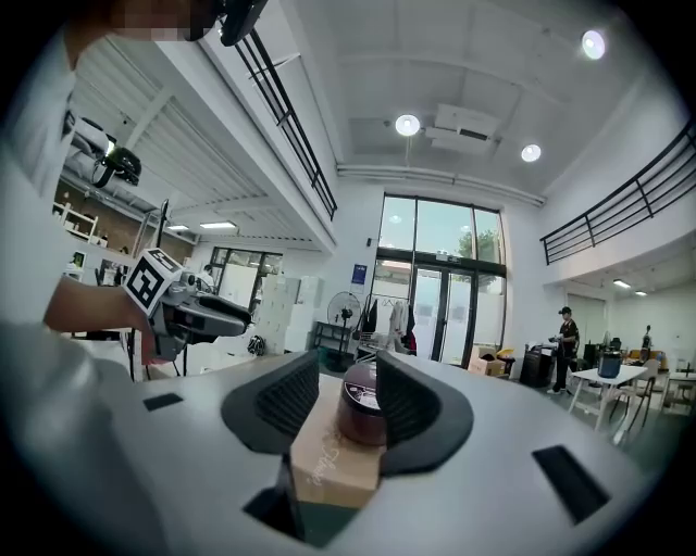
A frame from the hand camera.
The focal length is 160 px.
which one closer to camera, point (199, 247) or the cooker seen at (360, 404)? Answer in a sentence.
Pretty sure it's the cooker seen at (360, 404).
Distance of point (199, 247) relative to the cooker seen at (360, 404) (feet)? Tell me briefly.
Around 23.8 ft.
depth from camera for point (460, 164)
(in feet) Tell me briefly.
About 11.6 ft.
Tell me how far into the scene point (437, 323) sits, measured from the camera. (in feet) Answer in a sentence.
That's 11.2 ft.
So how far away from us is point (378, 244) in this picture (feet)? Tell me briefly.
Close to 13.0 ft.
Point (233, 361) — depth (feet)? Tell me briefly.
8.0 ft.
